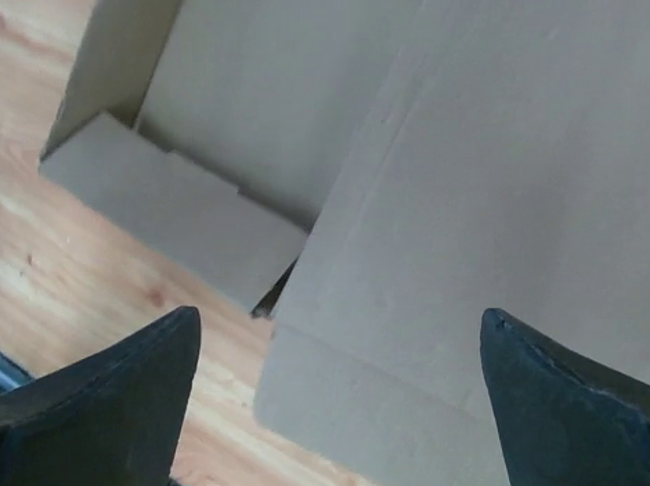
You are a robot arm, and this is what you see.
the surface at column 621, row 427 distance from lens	75 millimetres
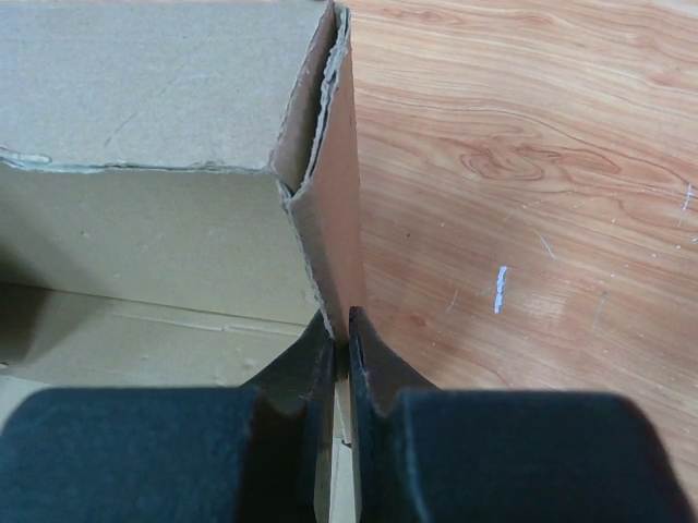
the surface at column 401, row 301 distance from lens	245 millimetres
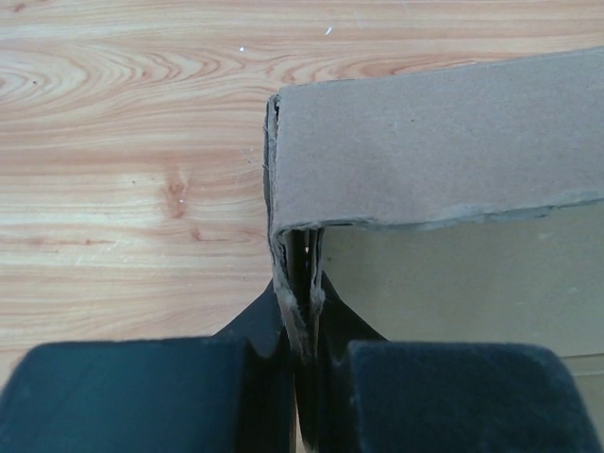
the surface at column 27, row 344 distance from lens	242 millimetres
